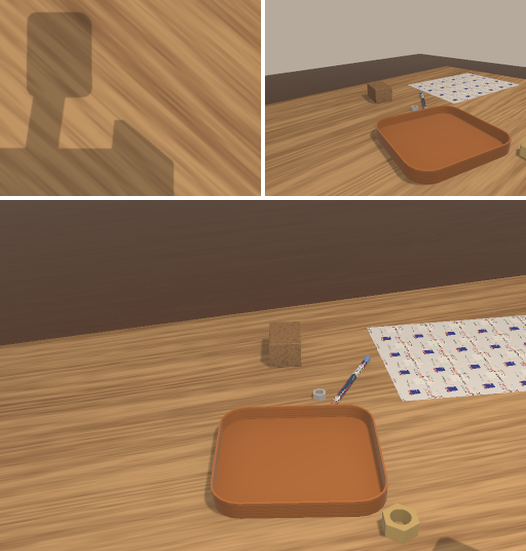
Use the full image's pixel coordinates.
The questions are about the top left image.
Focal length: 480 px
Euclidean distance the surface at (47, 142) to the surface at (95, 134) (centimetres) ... 3.3
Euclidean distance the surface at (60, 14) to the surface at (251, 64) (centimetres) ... 13.8
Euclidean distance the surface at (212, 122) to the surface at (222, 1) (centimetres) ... 8.7
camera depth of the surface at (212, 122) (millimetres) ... 332
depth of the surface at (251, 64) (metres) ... 0.340
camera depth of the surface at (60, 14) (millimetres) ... 329
